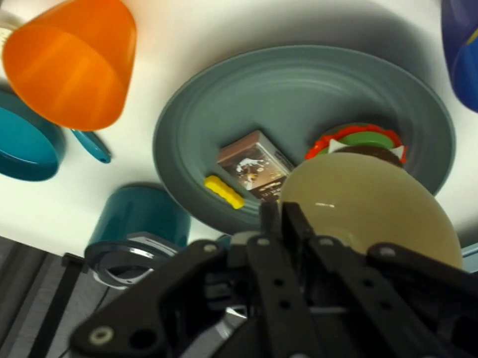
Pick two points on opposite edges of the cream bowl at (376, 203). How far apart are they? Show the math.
Actual size: about 8.0 cm
Opposite edges: (281, 188), (450, 220)
Apparent size = sqrt((450 - 281)^2 + (220 - 188)^2) = 172 px
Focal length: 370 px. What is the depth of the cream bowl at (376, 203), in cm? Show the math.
Distance from the camera = focal length * actual size / apparent size = 370 * 8.0 / 172 = 17.2 cm
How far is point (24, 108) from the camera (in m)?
0.341
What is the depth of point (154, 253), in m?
0.374
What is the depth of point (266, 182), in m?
0.346
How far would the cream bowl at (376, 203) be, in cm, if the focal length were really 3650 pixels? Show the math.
Distance from the camera = focal length * actual size / apparent size = 3650 * 8.0 / 172 = 169.8 cm
